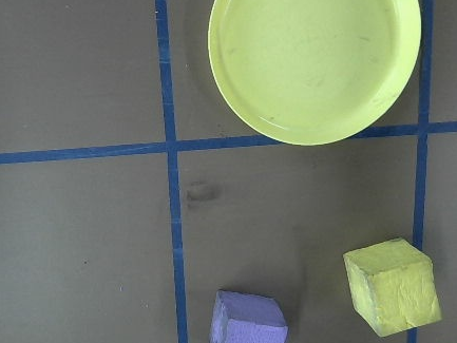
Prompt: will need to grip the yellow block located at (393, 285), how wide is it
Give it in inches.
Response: roughly 3 in

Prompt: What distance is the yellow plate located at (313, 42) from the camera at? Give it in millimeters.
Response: roughly 433 mm

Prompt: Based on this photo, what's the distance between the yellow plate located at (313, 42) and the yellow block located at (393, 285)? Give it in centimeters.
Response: roughly 22 cm

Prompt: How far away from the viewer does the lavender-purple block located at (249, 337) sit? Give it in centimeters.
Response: roughly 43 cm

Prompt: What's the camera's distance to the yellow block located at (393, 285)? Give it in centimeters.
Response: roughly 43 cm

